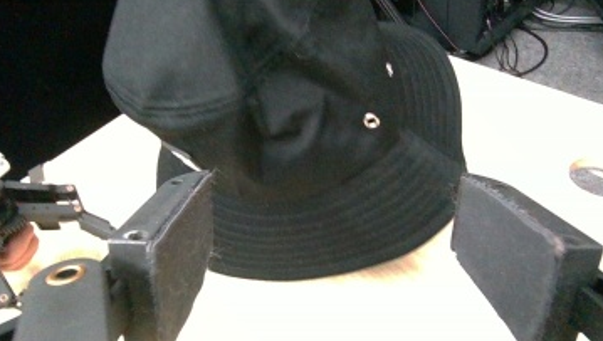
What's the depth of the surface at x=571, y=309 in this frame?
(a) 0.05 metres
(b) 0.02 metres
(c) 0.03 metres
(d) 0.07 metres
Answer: (d) 0.07 metres
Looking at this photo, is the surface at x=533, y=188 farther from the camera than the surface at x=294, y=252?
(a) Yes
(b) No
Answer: (a) Yes
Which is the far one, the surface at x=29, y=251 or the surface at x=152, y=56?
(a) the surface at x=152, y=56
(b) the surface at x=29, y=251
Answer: (b) the surface at x=29, y=251
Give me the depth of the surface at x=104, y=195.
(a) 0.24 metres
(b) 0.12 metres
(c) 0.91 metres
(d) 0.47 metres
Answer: (d) 0.47 metres
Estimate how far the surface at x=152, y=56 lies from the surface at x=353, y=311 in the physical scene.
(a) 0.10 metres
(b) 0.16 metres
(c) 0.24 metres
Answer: (c) 0.24 metres
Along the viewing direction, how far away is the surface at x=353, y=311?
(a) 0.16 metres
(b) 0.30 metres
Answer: (b) 0.30 metres
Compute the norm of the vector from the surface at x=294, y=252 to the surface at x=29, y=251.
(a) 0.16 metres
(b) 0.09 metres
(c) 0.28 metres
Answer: (c) 0.28 metres
